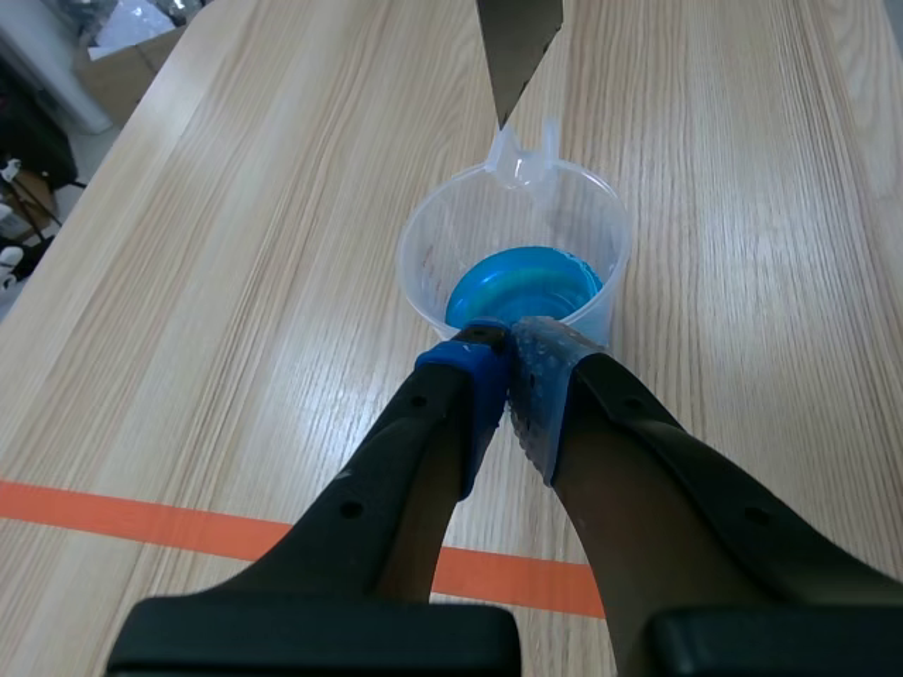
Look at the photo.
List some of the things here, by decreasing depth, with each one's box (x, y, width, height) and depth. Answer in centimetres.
- cardboard box: [73, 27, 112, 100], 195.9 cm
- cardboard box: [0, 171, 56, 72], 169.3 cm
- blue round object: [446, 247, 156, 80], 28.3 cm
- clear plastic cup: [396, 121, 235, 225], 25.6 cm
- orange tape strip: [0, 481, 604, 137], 24.2 cm

